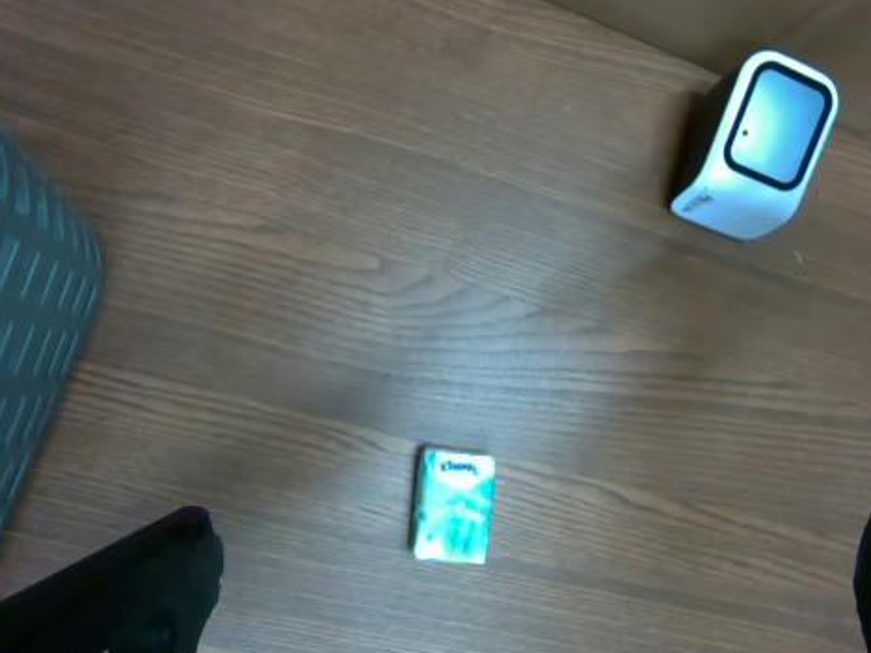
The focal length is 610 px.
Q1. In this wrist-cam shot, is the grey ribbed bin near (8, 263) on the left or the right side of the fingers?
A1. For the grey ribbed bin near (8, 263), it's left.

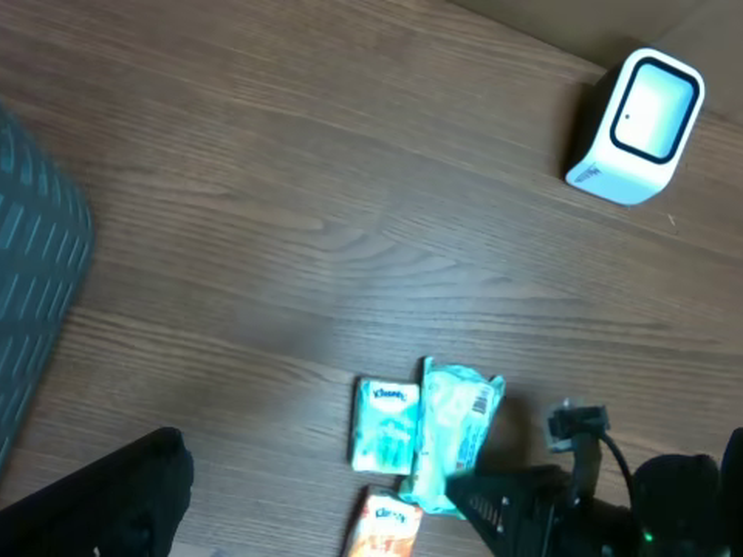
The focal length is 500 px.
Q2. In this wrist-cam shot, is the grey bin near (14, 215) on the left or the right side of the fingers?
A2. For the grey bin near (14, 215), it's left.

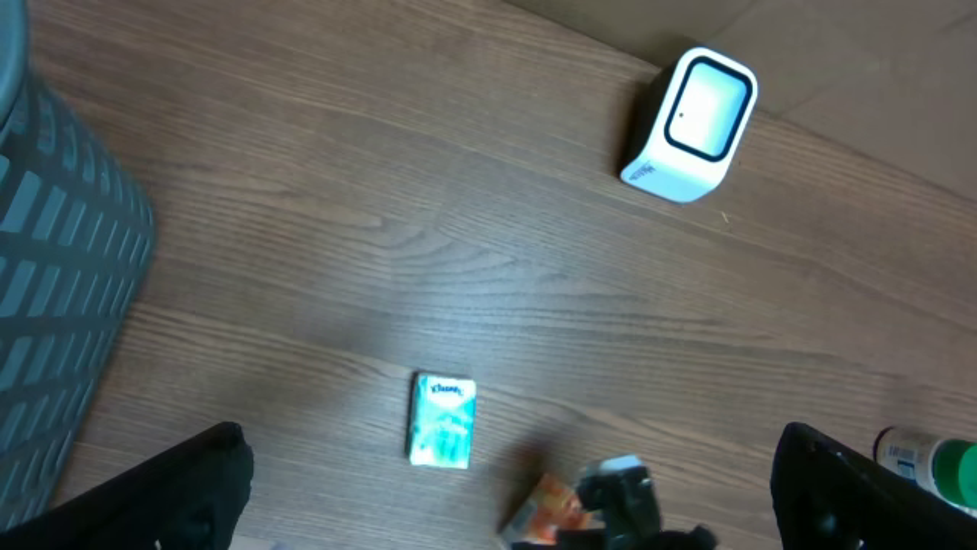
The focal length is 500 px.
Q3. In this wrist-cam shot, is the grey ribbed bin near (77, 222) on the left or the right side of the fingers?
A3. For the grey ribbed bin near (77, 222), it's left.

